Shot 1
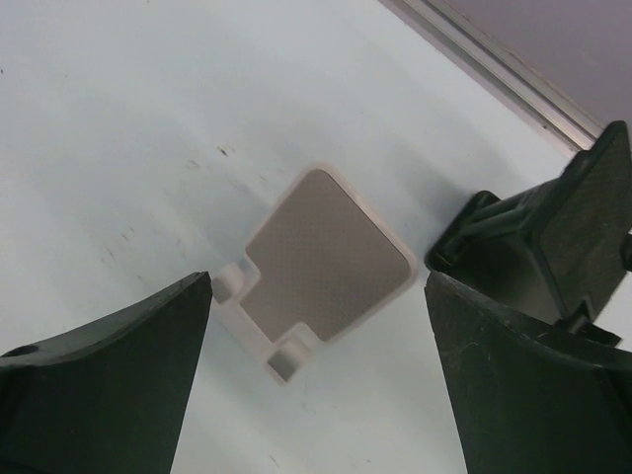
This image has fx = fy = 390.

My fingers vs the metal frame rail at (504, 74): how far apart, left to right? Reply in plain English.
My estimate is 15.2cm to the right.
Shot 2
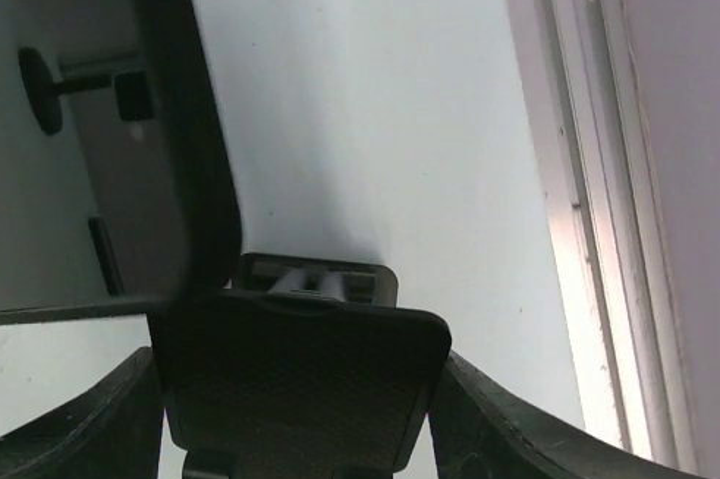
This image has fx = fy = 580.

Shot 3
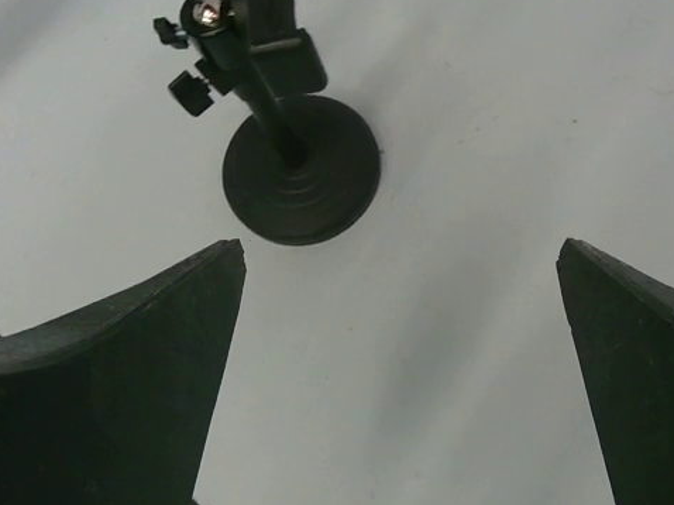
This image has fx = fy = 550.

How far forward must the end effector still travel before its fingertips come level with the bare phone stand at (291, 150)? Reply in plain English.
16.7cm from the fingertips.
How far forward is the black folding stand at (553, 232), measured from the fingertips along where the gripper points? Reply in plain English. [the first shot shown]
1.9cm forward.
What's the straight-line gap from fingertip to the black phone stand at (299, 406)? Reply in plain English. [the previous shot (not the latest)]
About 1.4cm.
